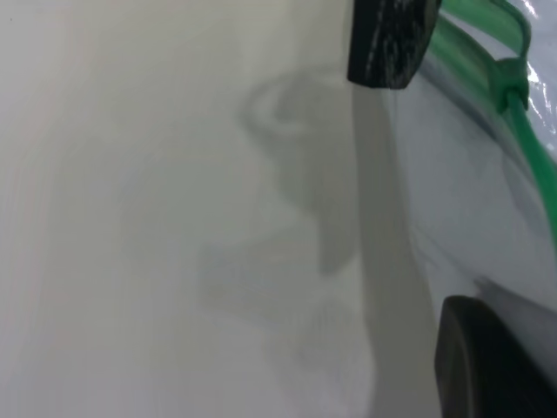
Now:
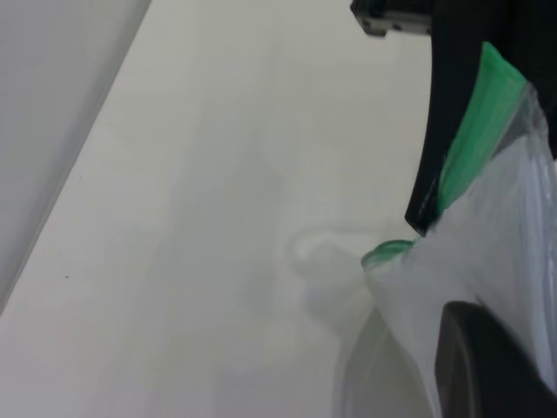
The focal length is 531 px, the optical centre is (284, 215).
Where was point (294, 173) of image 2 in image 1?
out of view
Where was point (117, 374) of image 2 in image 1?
[12, 308]
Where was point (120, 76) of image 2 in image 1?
out of view
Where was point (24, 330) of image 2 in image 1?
out of view
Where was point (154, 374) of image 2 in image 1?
[58, 300]
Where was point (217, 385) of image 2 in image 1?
[140, 300]
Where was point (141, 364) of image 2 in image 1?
[39, 290]
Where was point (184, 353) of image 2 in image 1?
[91, 266]
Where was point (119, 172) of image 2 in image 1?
out of view
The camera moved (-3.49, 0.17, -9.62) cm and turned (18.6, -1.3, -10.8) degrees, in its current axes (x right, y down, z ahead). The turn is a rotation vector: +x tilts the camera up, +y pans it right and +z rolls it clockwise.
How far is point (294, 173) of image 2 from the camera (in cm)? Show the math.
In image 1: out of view, so can't triangulate
Depth ≈ 43.6 cm
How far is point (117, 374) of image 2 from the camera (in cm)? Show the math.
In image 1: (12, 308)
Lens distortion: small
Without the rotation = (12, 308) rotated by (-18.6, 1.3, 10.8) degrees = (-30, 440)
Disparity in x = -30 − 117 = -147 px
Pixels from centre = -30 − 284 = -314 px
Depth = (focal length × move right − pixels from centre × move ahead) ÷ disparity = (531 × (-3.49) − (-314) × (-9.62)) ÷ (-147) = (-1853.19 − 3020.68) ÷ (-147) = -4873.87 ÷ (-147) = 33.2 cm
